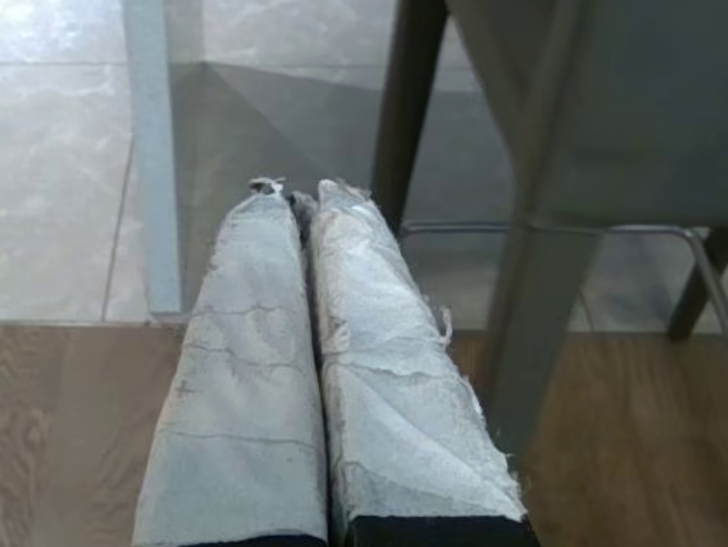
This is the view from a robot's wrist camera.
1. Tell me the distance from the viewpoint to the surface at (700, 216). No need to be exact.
around 525 millimeters
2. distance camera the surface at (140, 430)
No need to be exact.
around 1042 millimeters
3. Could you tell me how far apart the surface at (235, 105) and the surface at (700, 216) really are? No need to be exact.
around 1099 millimeters
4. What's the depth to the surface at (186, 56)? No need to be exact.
around 1128 millimeters
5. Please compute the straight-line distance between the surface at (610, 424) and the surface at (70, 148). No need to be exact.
around 866 millimeters
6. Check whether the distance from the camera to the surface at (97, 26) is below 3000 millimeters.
yes
